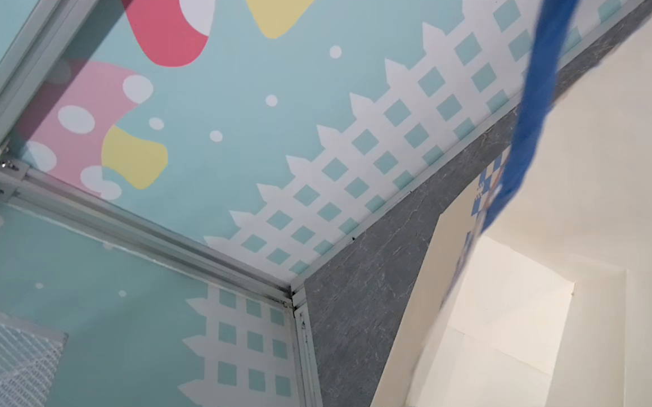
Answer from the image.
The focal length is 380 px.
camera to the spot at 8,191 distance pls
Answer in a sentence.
I'd say 47.6 cm.
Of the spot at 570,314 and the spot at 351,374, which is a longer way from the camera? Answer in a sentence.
That's the spot at 351,374.
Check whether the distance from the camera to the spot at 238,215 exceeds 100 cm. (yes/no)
no
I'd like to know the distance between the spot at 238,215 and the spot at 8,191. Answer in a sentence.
I get 24.3 cm.
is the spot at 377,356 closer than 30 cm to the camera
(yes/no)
no
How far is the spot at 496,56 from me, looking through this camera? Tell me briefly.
About 48.4 cm from the camera.
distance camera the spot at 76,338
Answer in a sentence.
That's 44.2 cm.
